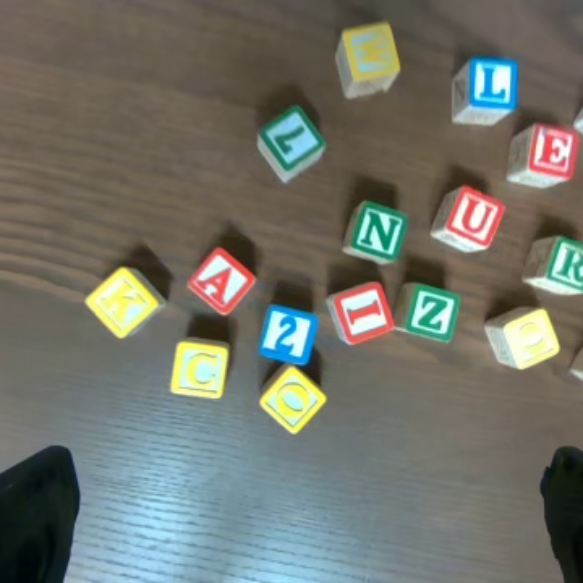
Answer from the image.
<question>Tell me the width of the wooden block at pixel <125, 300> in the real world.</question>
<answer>1.3 inches.</answer>
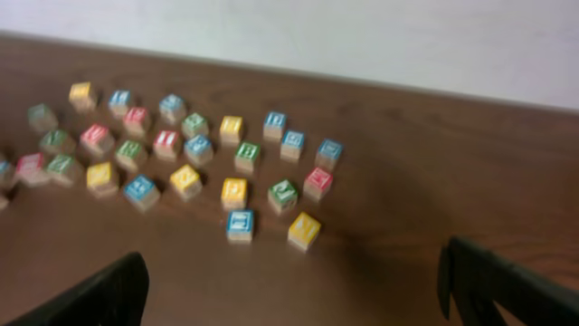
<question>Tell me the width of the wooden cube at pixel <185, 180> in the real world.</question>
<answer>1.5 inches.</answer>
